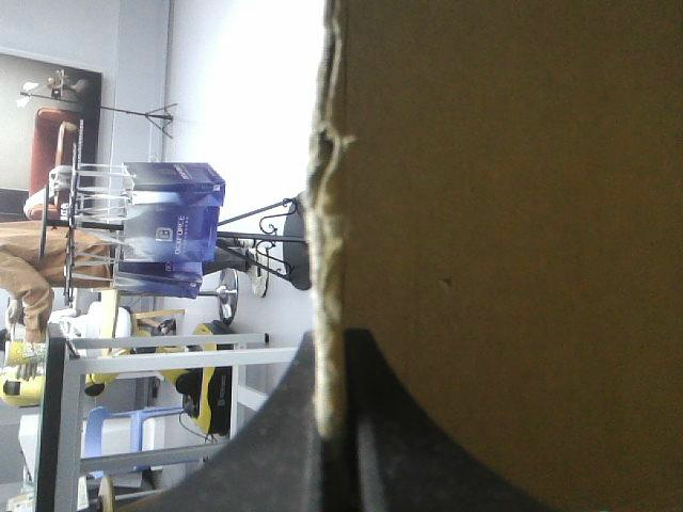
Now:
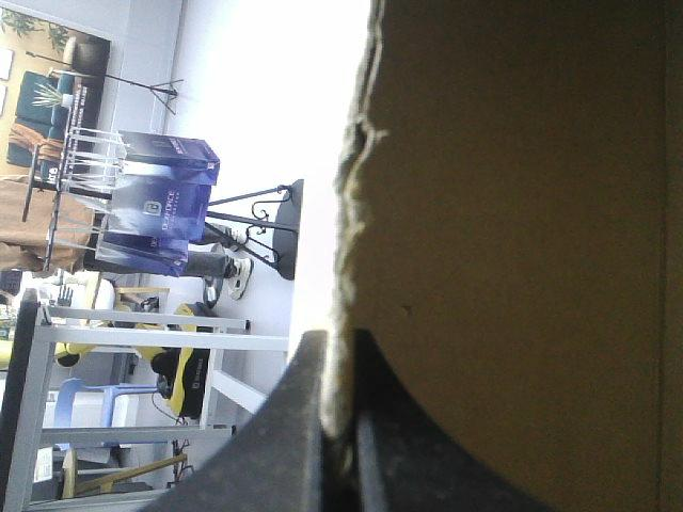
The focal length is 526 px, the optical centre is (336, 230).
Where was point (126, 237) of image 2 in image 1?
[141, 265]
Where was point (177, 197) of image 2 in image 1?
[187, 221]
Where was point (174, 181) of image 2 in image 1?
[182, 206]
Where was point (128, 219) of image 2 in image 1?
[141, 247]
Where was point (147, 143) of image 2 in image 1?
[153, 172]
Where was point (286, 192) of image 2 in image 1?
[291, 205]
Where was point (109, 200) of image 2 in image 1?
[121, 230]
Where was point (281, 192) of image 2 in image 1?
[286, 205]
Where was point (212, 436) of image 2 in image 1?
hidden
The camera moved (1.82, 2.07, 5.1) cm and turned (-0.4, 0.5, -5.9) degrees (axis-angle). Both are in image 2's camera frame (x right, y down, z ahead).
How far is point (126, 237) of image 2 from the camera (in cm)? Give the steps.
Match in image 1: (141, 265)
Lens distortion: small
With the camera's turn undone = (141, 265) rotated by (0.4, -0.5, 5.9) degrees = (133, 241)
Parallax in x = 133 - 126 = 7 px, too small to triangulate
Depth by eye: about 291.6 cm
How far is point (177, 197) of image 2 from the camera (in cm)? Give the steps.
Match in image 1: (187, 221)
Lens distortion: small
With the camera's turn undone = (187, 221) rotated by (0.4, -0.5, 5.9) degrees = (184, 202)
Parallax in x = 184 - 177 = 7 px, too small to triangulate
Depth by eye: about 281.0 cm
